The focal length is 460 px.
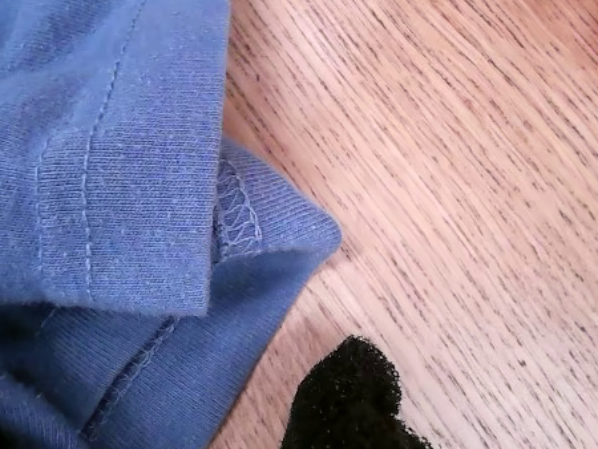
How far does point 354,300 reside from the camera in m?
0.092

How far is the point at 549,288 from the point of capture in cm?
9.4

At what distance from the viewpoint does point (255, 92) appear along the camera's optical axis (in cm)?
10.0

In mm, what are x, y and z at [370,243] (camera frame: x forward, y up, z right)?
(95, -4, 14)

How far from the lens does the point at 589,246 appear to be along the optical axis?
9.6 cm

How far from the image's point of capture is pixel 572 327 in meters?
0.093

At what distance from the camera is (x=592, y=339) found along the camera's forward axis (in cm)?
9.3

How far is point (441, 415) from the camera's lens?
0.090 meters

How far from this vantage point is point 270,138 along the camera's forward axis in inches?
3.86

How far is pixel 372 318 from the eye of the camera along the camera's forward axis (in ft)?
0.302
